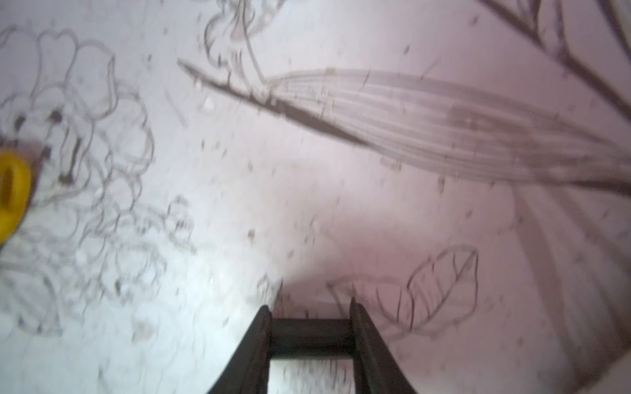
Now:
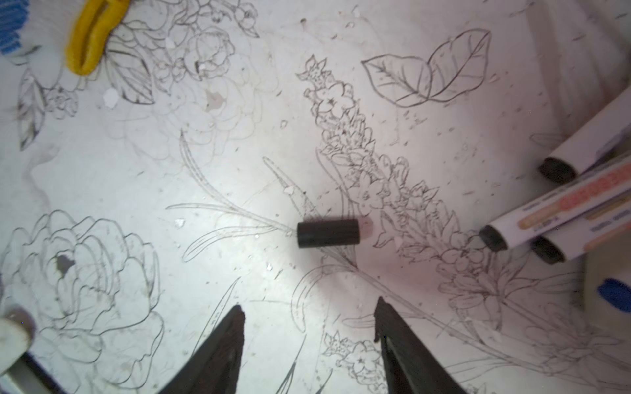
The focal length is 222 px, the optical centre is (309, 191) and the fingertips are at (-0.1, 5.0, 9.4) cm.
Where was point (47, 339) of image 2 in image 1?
out of view
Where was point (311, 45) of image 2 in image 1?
[263, 264]
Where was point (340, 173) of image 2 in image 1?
out of view
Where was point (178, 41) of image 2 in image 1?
[93, 256]
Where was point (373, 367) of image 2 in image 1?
out of view
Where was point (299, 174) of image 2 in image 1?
out of view
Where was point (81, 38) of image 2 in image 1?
out of view
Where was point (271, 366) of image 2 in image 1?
out of view
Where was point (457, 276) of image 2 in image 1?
out of view
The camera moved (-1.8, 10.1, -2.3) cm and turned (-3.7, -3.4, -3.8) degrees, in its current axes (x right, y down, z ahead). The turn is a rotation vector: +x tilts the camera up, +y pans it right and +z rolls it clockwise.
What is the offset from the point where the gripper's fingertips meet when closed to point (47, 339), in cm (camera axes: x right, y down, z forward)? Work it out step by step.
In image 1: out of view, so can't triangulate
Depth ≈ 16.1 cm
Right of the camera ≈ -19.0 cm
Down from the camera ≈ 10.1 cm
Offset = (right, down, depth) - fingertips = (-19.0, 10.1, 16.1) - (-0.1, 5.0, 9.4) = (-18.9, 5.1, 6.7) cm
Would the fingertips close on that exact spot? no
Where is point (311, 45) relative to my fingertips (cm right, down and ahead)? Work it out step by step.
In image 1: (263, 264)
Lens distortion: small
Without the rotation = (263, 264) rotated by (3.7, 3.4, 3.8) degrees = (273, 245)
Disparity in y = 245 - 45 = 200 px
Pixels from centre = 245 - 191 = 54 px
Depth = (focal length * move down - pixels from centre * move ahead) / disparity = (222 * 10.1 - 54 * (-2.3)) / 200 = (2242.2 - (-124.2)) / 200 = 2366.4 / 200 = 11.8 cm
Right of the camera ≈ 0.1 cm
Down from the camera ≈ -7.3 cm
Offset = (right, down, depth) - fingertips = (0.1, -7.3, 11.8) - (-0.1, 5.0, 9.4) = (0.2, -12.3, 2.4) cm
Would the fingertips close on that exact spot? no
